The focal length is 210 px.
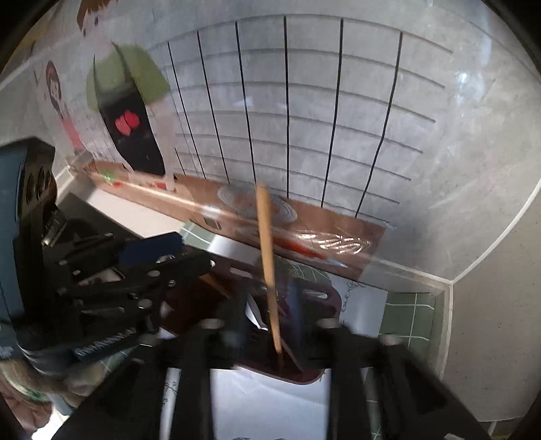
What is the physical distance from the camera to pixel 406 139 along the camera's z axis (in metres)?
0.13

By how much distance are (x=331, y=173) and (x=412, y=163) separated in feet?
0.25

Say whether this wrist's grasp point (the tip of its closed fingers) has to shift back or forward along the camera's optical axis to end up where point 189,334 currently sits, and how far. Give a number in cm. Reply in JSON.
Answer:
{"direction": "back", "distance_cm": 5.3}

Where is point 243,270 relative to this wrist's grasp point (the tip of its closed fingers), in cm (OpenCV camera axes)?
(-2.7, 0.4, 7.3)

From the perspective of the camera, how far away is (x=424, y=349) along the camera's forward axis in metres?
0.19

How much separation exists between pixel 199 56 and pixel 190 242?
0.28 metres

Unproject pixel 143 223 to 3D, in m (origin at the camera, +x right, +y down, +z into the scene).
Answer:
(-0.269, -0.012, 0.388)

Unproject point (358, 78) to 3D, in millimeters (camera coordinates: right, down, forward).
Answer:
(63, -107, 108)

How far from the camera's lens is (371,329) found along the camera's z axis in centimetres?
24.1

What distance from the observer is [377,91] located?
0.359 feet

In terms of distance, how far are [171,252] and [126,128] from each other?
253mm

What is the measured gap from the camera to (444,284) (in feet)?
0.70

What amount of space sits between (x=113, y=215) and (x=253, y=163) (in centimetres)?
42.7

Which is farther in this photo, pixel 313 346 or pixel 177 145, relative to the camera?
pixel 177 145

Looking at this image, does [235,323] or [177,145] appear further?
[177,145]

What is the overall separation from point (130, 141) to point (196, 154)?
0.16m

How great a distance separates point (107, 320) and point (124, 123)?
1.040 feet

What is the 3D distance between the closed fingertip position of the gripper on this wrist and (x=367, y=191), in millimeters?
130

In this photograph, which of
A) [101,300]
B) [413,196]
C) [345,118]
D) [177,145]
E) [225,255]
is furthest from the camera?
[225,255]

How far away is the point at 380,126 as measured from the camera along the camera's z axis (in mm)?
129

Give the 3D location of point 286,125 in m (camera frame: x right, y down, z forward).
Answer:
(0.015, -0.091, 0.166)

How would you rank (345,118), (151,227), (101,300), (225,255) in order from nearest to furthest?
(101,300)
(345,118)
(225,255)
(151,227)

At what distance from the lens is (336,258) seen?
0.27 metres

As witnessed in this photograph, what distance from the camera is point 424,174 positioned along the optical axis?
0.454 ft

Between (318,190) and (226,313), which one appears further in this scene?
(318,190)

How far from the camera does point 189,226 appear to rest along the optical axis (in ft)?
1.16

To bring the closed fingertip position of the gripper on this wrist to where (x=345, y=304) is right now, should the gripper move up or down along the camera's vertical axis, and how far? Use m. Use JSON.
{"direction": "down", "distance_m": 0.070}
